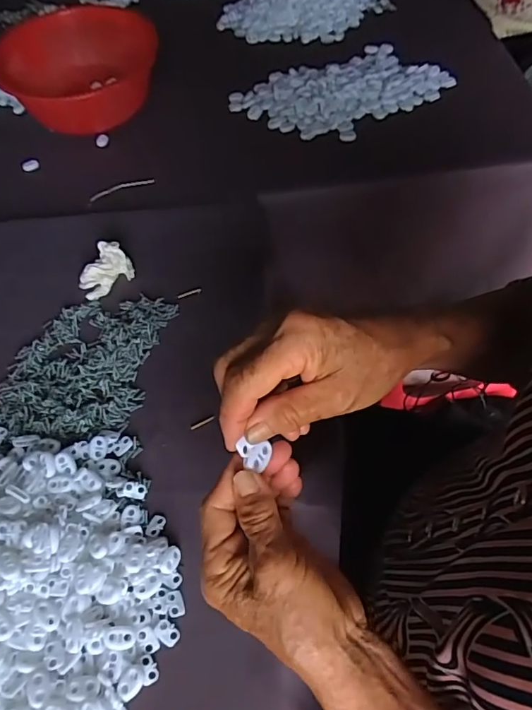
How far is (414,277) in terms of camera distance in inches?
29.08

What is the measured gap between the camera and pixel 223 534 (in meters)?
0.257

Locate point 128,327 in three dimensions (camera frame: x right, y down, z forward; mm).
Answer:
(-141, -26, 496)

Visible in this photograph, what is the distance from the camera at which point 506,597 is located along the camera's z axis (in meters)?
0.204

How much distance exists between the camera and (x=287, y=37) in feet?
2.936

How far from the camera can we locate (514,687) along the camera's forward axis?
0.596 feet

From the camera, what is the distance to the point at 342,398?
9.95 inches

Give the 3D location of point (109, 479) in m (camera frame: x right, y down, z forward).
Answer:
(-0.134, 0.108, 0.404)

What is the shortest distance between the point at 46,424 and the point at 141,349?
0.115 metres

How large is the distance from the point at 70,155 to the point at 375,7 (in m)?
0.625

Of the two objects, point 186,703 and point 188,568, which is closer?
point 186,703

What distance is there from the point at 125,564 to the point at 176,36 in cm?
85.9

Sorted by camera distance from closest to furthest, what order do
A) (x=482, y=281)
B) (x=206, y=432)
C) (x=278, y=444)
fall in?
1. (x=278, y=444)
2. (x=206, y=432)
3. (x=482, y=281)

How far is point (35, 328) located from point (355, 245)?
436 mm

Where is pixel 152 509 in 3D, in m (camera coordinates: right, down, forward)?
(-0.095, 0.129, 0.391)

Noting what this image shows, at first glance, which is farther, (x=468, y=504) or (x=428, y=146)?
(x=428, y=146)

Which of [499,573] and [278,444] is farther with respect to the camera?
[278,444]

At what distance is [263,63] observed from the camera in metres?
0.843

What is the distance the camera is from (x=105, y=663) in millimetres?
316

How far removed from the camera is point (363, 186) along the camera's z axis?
25.32 inches

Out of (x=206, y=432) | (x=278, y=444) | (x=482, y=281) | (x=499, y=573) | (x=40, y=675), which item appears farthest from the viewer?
(x=482, y=281)

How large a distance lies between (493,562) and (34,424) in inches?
15.11

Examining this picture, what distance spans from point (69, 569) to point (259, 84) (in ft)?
2.437
